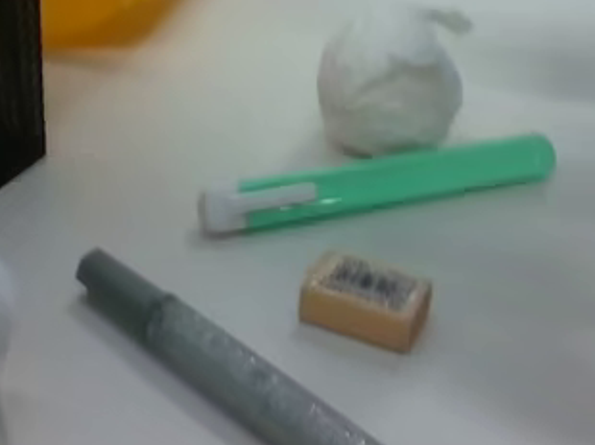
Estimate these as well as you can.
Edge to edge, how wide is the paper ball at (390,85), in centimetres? 4.8 centimetres
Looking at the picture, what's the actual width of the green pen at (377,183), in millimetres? 16 millimetres
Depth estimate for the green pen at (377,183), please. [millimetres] 381 millimetres
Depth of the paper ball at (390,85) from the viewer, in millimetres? 385 millimetres
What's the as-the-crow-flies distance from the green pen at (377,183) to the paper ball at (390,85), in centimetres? 3.3 centimetres
